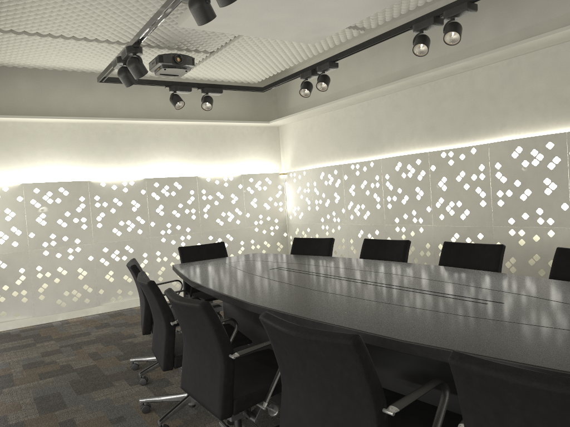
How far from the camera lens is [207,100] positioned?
4115 mm

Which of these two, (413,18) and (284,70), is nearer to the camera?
(413,18)

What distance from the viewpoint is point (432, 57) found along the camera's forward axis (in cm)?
430

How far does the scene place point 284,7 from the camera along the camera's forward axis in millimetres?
2725

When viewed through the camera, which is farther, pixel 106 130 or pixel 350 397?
pixel 106 130

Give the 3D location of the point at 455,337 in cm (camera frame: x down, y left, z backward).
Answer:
(37, -51, -148)

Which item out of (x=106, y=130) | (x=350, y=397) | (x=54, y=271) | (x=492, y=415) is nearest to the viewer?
(x=492, y=415)

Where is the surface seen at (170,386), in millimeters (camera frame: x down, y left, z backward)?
(1059, 701, -3025)

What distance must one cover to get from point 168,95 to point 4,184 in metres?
1.98

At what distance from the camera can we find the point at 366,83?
502 cm

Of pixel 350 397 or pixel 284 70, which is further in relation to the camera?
pixel 284 70

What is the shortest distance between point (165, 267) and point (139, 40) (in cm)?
312

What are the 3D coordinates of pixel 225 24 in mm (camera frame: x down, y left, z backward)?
(-1120, 355, -2927)

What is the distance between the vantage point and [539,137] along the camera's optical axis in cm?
347

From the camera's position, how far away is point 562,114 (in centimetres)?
341

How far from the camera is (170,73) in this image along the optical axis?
4357 mm

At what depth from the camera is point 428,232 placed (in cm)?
441

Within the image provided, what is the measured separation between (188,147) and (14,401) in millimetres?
3464

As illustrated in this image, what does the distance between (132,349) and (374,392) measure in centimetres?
299

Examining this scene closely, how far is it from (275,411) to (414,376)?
0.57 m

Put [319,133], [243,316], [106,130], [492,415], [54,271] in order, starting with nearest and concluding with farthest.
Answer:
1. [492,415]
2. [243,316]
3. [54,271]
4. [106,130]
5. [319,133]

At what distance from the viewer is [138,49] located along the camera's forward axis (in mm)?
2920

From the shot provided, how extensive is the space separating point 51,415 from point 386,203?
131 inches
